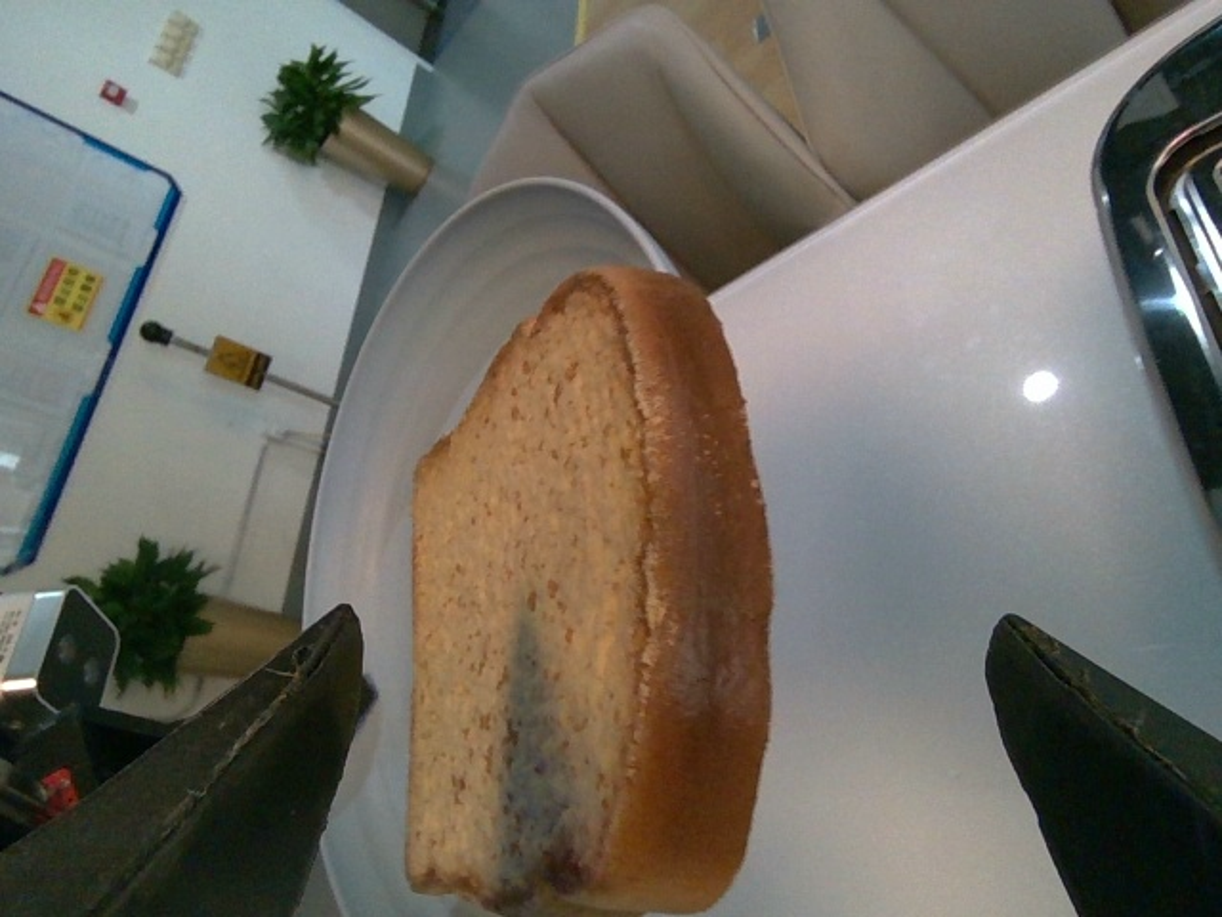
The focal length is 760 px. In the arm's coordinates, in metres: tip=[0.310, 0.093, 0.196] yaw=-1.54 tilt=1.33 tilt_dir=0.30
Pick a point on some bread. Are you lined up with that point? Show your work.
Bread: pixel (592, 574)
Going straight down, the gripper lands at: (670, 637)
Offset right in the picture ≈ -0.009 m
Offset up in the picture ≈ 0.011 m
Picture right, in the arm's axes = (cos(yaw), sin(yaw)) = (cos(-1.54), sin(-1.54)) = (0.031, -1.000)
Picture up, in the arm's axes = (-sin(yaw), cos(yaw)) = (1.000, 0.031)
Move = offset right · picture right + offset up · picture up = -0.009 · (0.031, -1.000) + 0.011 · (1.000, 0.031) = (0.011, 0.009) m
Goal = tip + move = (0.310, 0.093) + (0.011, 0.009) = (0.321, 0.102) m
Length of the move = √(0.011² + 0.009²) = 0.014 m
Lined up (within 0.02 m)? 0.014 < 0.02, so yes
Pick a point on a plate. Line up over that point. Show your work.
Plate: pixel (485, 272)
Going straight down, the gripper lands at: (670, 637)
Offset right in the picture ≈ -0.068 m
Offset up in the picture ≈ 0.146 m
Picture right, in the arm's axes = (cos(yaw), sin(yaw)) = (cos(-1.54), sin(-1.54)) = (0.031, -1.000)
Picture up, in the arm's axes = (-sin(yaw), cos(yaw)) = (1.000, 0.031)
Move = offset right · picture right + offset up · picture up = -0.068 · (0.031, -1.000) + 0.146 · (1.000, 0.031) = (0.144, 0.073) m
Goal = tip + move = (0.310, 0.093) + (0.144, 0.073) = (0.454, 0.166) m
Length of the move = √(0.144² + 0.073²) = 0.161 m
Lined up before the move (within 0.02 m)? 0.161 ≥ 0.02, so no
